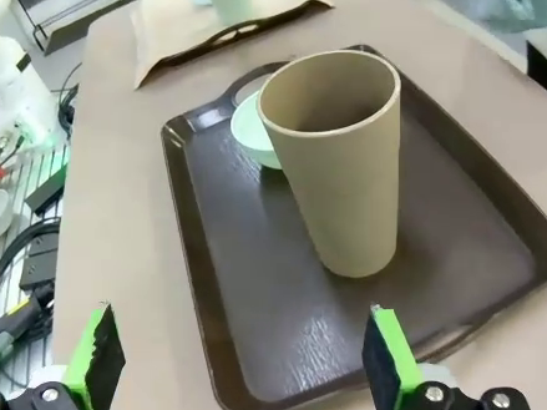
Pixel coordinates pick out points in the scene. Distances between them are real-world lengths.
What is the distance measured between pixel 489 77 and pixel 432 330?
0.325 metres

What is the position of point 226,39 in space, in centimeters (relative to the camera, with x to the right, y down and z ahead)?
(-7.3, -26.6, 68.9)

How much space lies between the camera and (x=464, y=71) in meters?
0.501

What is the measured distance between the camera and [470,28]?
6.886 ft

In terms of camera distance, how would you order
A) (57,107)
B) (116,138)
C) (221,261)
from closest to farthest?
(221,261) < (116,138) < (57,107)

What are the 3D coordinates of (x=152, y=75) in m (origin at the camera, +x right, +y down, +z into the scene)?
(-0.197, -0.213, 0.702)

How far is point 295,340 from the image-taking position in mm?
337

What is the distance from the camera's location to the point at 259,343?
34.3cm

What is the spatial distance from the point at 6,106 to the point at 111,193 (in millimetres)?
573

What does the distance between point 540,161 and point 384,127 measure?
0.242m

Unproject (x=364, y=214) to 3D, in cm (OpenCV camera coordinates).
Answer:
(5.9, 0.7, 29.0)

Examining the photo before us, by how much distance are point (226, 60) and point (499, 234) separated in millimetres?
480

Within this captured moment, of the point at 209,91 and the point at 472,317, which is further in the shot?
the point at 209,91

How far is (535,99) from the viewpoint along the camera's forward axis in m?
0.439

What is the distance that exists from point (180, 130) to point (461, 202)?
0.340 m

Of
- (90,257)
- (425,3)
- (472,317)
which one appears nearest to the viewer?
(472,317)

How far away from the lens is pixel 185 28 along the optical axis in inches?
29.92

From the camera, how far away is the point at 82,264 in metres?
0.454

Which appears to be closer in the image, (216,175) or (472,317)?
(472,317)

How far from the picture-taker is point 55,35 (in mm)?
3836

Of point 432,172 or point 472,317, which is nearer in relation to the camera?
point 472,317

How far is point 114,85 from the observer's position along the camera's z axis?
0.719 meters

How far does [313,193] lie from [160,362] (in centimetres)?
19.7
